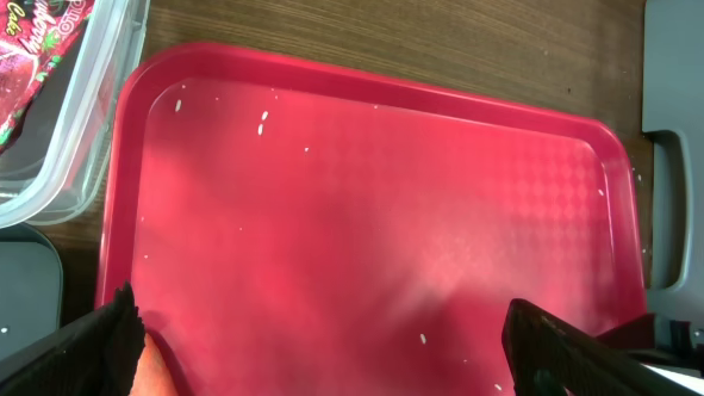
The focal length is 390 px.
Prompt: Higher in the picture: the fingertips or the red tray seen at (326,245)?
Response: the red tray seen at (326,245)

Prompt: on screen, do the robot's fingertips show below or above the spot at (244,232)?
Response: below

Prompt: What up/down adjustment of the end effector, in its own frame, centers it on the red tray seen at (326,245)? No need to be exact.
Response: down by 7cm

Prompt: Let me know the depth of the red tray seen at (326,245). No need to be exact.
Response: 24cm

